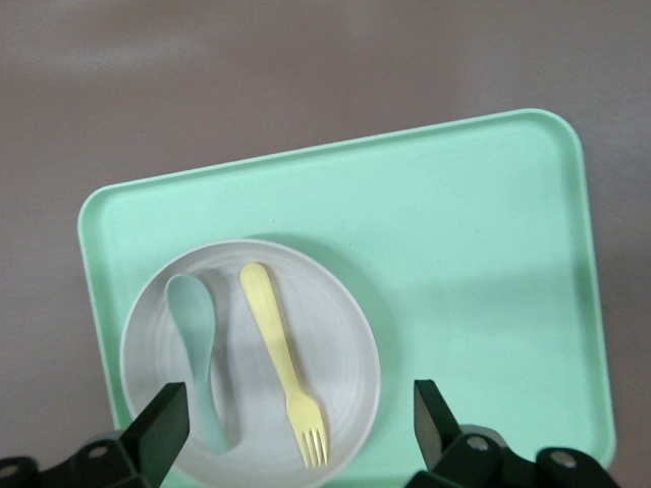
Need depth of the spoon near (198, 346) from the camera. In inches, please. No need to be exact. 12 in
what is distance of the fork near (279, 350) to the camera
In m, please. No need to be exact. 0.30 m
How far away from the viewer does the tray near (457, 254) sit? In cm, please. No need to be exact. 29 cm
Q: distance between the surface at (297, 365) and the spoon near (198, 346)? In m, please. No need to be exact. 0.08 m
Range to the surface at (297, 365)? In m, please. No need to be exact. 0.30 m
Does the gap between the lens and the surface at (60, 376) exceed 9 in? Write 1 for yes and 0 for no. 1
